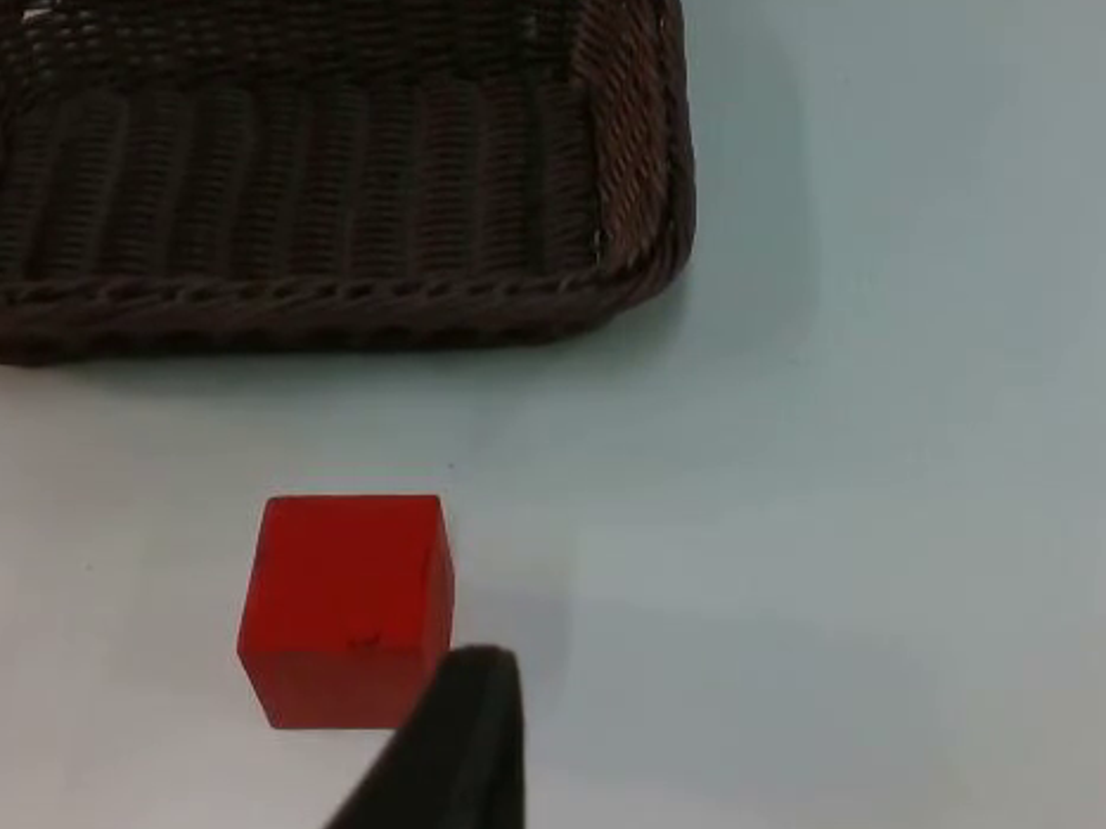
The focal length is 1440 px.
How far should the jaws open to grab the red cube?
0.057 m
